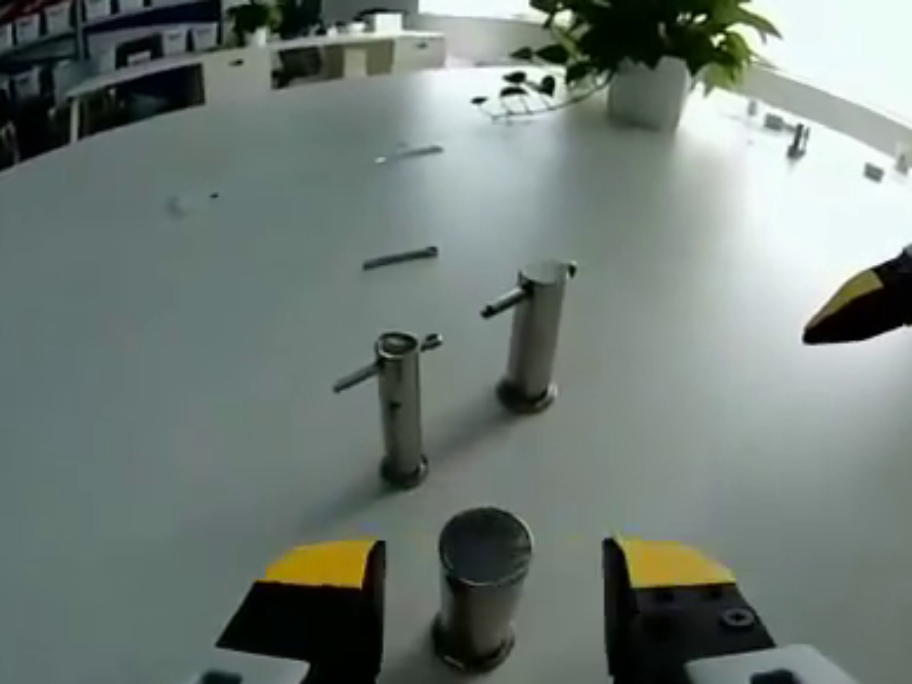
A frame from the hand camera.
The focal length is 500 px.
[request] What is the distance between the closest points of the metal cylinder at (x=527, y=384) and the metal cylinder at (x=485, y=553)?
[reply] ~98 mm.
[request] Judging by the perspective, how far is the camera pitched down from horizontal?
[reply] ~38°.
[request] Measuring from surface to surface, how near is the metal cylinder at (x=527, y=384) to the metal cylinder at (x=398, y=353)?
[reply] ~51 mm.
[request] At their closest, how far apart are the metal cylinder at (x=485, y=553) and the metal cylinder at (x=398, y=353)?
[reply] ~56 mm.
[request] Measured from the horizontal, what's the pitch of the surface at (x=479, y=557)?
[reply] ~2°.
